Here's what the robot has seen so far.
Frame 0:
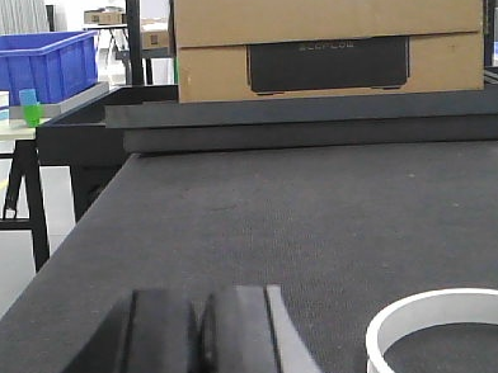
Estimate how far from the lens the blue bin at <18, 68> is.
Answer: about 169.4 cm
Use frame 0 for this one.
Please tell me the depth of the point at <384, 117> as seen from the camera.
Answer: about 101.4 cm
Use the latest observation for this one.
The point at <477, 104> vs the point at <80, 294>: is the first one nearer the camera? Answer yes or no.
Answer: no
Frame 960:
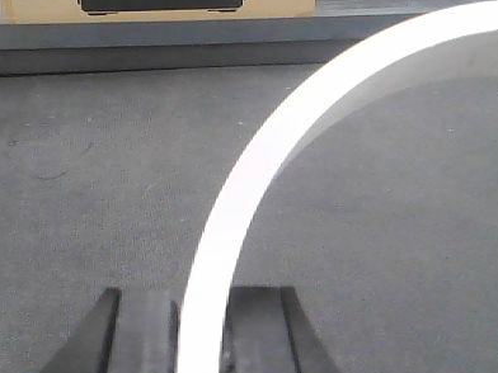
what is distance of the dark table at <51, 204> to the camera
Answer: about 67.6 cm
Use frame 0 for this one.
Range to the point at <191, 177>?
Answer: about 90.2 cm
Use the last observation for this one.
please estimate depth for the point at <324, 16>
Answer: about 99.2 cm
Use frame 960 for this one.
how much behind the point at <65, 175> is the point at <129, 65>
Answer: about 25.3 cm
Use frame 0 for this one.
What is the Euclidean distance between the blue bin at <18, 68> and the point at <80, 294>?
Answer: about 131.2 cm
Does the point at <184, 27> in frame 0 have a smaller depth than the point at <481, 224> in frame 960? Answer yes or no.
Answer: no
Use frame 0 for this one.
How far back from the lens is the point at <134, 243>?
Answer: about 67.2 cm
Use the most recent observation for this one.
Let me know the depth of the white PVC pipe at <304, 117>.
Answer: about 12.5 cm
